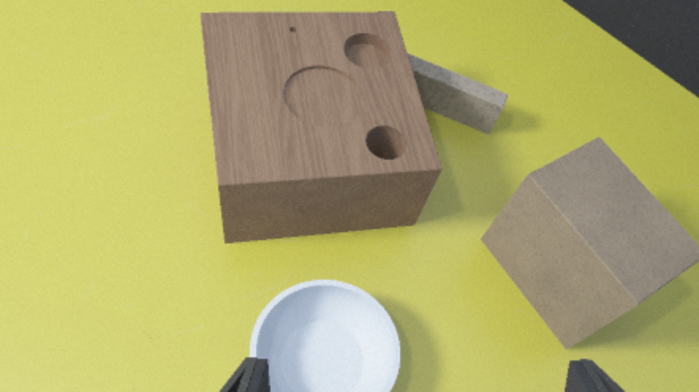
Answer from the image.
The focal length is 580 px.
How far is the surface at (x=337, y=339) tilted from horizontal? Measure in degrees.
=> 0°.
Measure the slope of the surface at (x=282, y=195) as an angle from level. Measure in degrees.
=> 90°.
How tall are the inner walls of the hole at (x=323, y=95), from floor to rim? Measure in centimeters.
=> 0.3 cm.
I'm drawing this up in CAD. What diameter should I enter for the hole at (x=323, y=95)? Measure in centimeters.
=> 5.1 cm.
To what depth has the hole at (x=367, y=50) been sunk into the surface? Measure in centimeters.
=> 1.0 cm.
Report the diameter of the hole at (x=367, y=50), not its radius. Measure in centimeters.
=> 3.3 cm.
